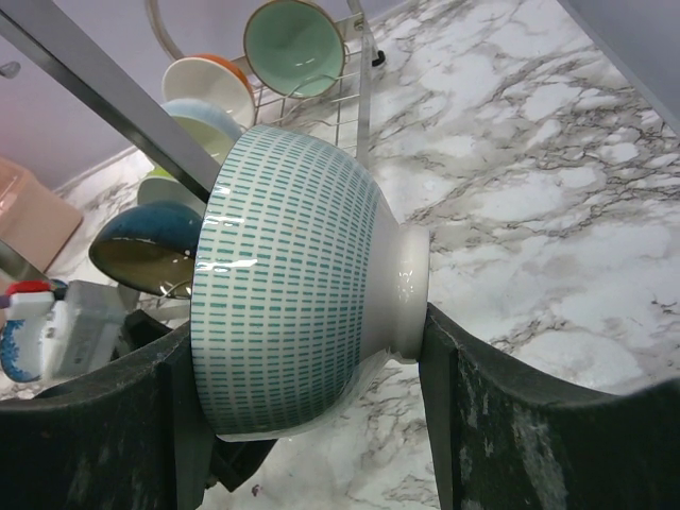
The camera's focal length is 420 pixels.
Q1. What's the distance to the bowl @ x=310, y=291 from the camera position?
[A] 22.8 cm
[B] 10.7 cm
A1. B

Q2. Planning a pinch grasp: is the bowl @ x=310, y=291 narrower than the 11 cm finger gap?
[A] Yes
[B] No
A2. A

